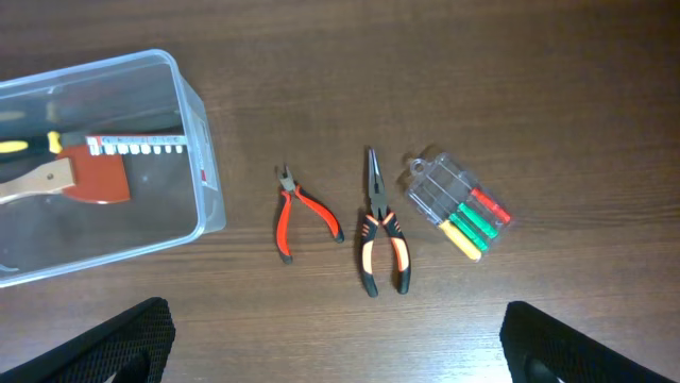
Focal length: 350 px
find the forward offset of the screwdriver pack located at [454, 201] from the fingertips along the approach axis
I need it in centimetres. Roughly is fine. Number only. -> 29
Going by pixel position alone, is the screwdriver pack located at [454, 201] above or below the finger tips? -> above
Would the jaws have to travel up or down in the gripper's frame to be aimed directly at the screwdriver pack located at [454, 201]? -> down
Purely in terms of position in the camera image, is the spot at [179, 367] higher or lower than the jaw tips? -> lower
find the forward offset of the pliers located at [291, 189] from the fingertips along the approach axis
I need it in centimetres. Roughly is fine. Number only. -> 30
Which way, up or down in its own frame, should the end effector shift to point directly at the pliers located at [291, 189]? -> down
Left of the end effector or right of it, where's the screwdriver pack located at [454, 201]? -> right
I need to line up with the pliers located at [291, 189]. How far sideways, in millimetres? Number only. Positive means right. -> -55
